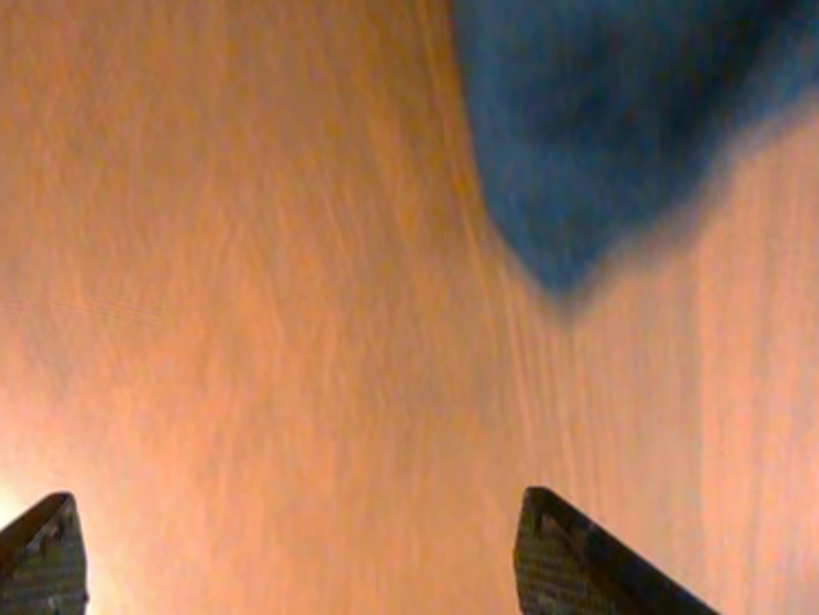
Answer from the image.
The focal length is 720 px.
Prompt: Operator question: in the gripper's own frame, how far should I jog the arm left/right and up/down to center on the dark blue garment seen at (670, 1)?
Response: The gripper should go 11.9 cm right and 5.1 cm up.

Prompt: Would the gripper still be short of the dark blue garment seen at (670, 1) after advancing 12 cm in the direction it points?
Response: yes

